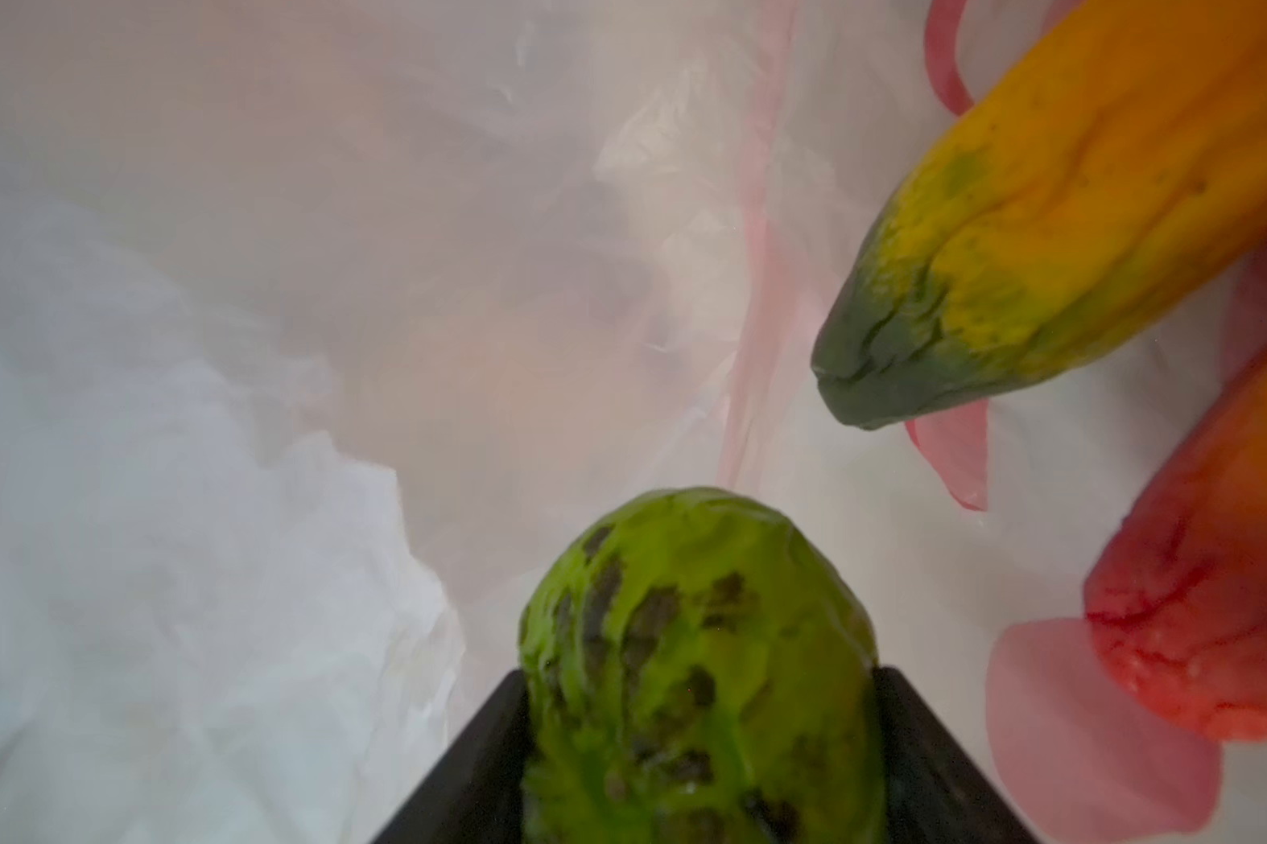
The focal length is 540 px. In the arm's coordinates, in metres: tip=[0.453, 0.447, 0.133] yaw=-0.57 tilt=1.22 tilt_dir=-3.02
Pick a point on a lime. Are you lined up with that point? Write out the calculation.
Lime: at (699, 672)
Spot straight below the gripper: (1161, 427)
Gap right in the image ~ -0.003 m
Gap up in the image ~ 0.028 m, after correcting for the viewing angle (in raw pixels, the point is below the landing spot)
Image right, in the arm's axes = (cos(yaw), sin(yaw)) = (cos(-0.57), sin(-0.57)) = (0.842, -0.540)
Image up, in the arm's axes = (-sin(yaw), cos(yaw)) = (0.540, 0.842)
Move = gap right * image right + gap up * image up = -0.003 * (0.842, -0.540) + 0.028 * (0.540, 0.842) = (0.013, 0.025) m
New position = tip + move = (0.453, 0.447) + (0.013, 0.025) = (0.466, 0.472) m
Distance to move = sqrt(0.013**2 + 0.025**2) = 0.028 m
Lined up (within 0.02 m)? 0.028 >= 0.02, so no
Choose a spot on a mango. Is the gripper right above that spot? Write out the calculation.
Mango: at (1117, 155)
Spot straight below the gripper: (1161, 427)
Gap right in the image ~ -0.029 m
Gap up in the image ~ 0.059 m
Image right, in the arm's axes = (cos(yaw), sin(yaw)) = (cos(-0.57), sin(-0.57)) = (0.842, -0.540)
Image up, in the arm's axes = (-sin(yaw), cos(yaw)) = (0.540, 0.842)
Move = gap right * image right + gap up * image up = -0.029 * (0.842, -0.540) + 0.059 * (0.540, 0.842) = (0.007, 0.065) m
New position = tip + move = (0.453, 0.447) + (0.007, 0.065) = (0.460, 0.512) m
Distance to move = sqrt(0.007**2 + 0.065**2) = 0.065 m
Lined up (within 0.02 m)? 0.065 >= 0.02, so no
